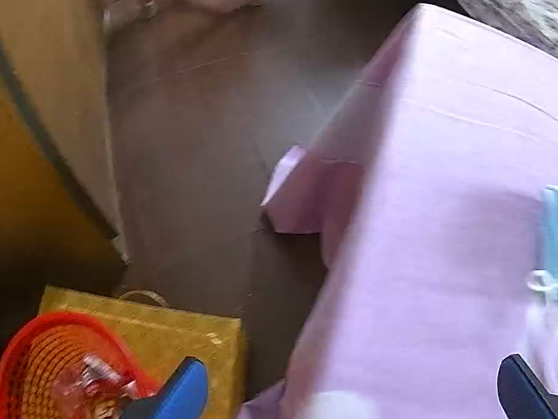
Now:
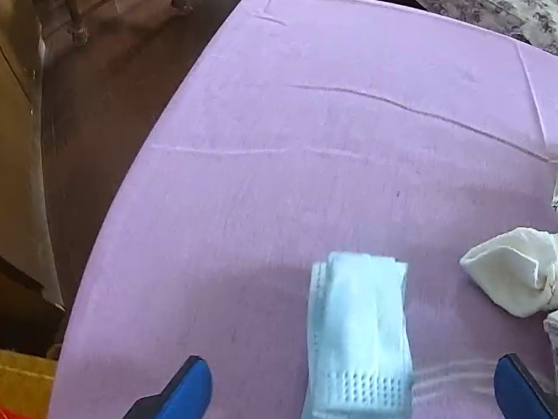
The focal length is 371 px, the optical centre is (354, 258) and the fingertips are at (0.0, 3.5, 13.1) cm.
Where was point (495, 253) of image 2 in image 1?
out of view
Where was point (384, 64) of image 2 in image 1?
[533, 86]
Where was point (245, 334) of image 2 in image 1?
[504, 227]
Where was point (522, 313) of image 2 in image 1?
out of view
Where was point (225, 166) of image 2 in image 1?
[465, 127]
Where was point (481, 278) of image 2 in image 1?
out of view
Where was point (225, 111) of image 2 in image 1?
[450, 91]
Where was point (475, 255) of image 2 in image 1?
out of view
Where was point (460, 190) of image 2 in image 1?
out of view
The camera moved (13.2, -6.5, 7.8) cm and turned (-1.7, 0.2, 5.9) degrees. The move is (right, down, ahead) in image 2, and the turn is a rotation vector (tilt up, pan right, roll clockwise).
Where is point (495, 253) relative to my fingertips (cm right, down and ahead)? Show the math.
Same point in image 1: out of view, so can't triangulate
Depth ~ 14.4 cm
Right of the camera ~ 5.8 cm
Down from the camera ~ -0.2 cm
Offset = (right, down, depth) - fingertips = (5.8, -0.2, 14.4) - (0.0, 3.5, 13.1) = (5.8, -3.7, 1.3) cm
Between the fingers? no
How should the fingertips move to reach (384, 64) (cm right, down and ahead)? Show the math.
Same point in image 1: (533, 86)
Lens distortion: too large to triangulate
Depth ~ 21.1 cm
Right of the camera ~ 1.9 cm
Down from the camera ~ -12.2 cm
Offset = (right, down, depth) - fingertips = (1.9, -12.2, 21.1) - (0.0, 3.5, 13.1) = (1.9, -15.7, 8.0) cm
Between the fingers? no
